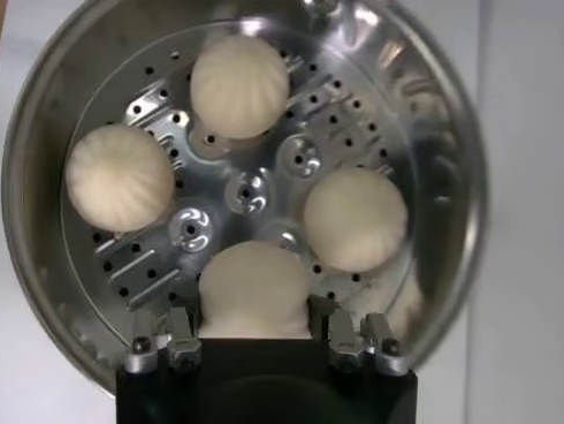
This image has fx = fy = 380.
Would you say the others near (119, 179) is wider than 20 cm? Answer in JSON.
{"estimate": false}
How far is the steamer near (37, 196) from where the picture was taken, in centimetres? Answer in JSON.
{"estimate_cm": 24.7}
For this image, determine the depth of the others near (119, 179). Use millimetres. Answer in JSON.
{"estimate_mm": 246}
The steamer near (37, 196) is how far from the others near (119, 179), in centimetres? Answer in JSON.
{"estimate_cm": 5.6}
